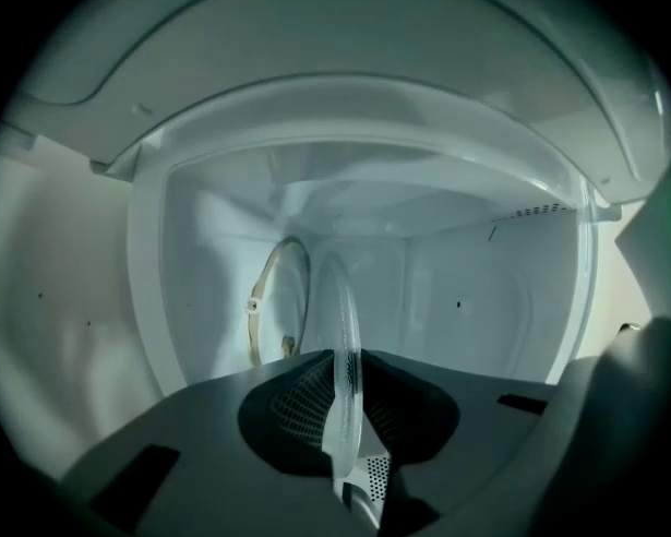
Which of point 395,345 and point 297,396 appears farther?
point 395,345

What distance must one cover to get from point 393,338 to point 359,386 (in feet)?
0.64

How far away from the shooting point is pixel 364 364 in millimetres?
88

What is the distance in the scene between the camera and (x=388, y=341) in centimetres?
25.8

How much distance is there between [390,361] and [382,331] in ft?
0.64

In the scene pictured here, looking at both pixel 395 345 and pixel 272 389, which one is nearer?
pixel 272 389

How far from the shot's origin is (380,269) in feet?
0.84

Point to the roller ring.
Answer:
(272,306)

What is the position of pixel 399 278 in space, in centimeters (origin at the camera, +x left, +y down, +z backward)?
(-10.4, 1.7, -25.5)

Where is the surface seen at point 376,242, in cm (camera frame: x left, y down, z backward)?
(-6.6, -4.1, -25.5)

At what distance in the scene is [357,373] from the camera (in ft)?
0.29

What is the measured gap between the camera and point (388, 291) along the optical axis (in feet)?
0.84

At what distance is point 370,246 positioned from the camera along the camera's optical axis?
256mm

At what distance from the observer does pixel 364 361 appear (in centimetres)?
8.8

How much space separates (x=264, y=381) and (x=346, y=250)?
216mm

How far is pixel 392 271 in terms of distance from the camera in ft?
0.84

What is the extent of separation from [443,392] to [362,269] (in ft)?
0.71
